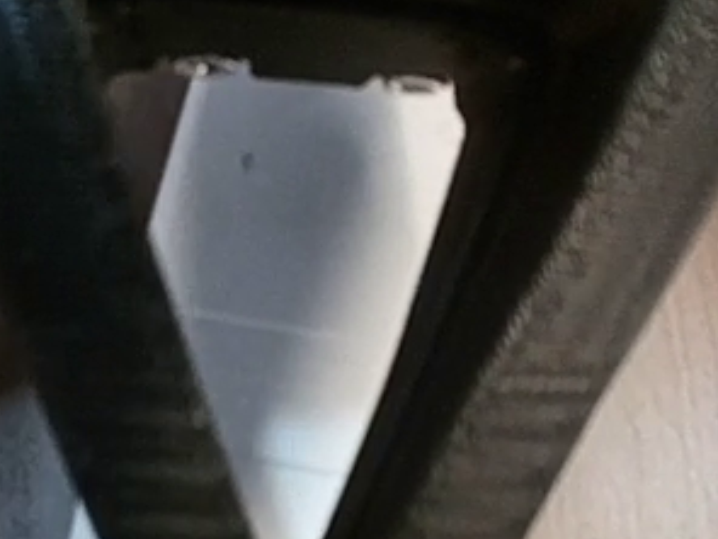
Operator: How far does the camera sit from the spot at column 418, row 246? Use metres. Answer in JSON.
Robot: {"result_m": 0.109}
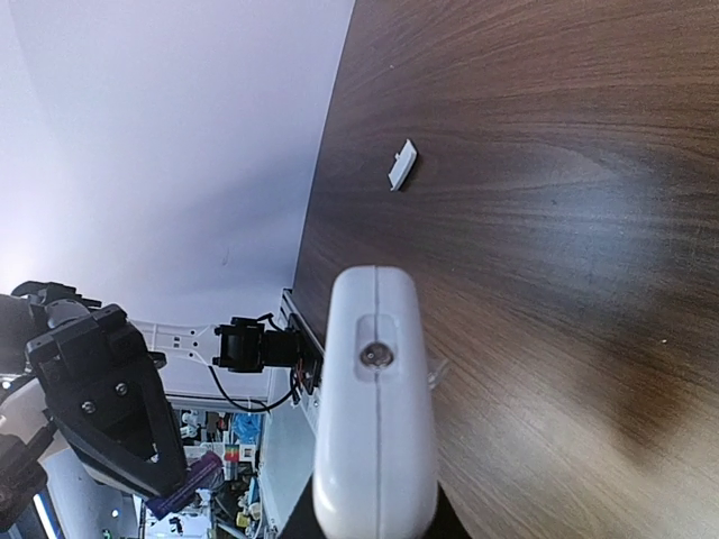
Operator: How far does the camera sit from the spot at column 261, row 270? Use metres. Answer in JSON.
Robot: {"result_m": 0.790}
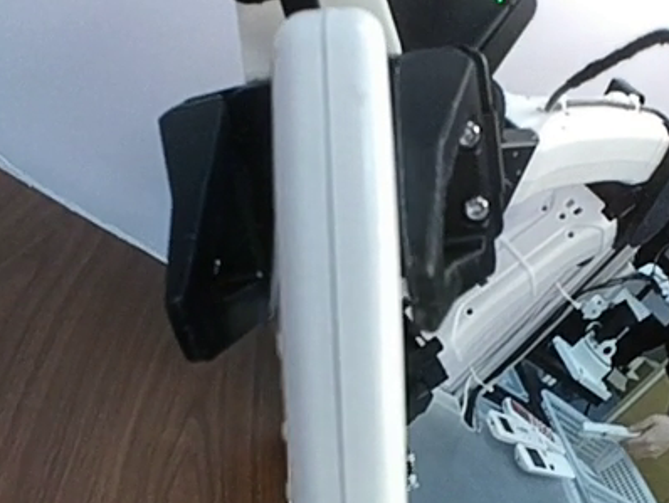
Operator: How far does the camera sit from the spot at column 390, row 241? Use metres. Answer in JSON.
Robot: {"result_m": 0.074}
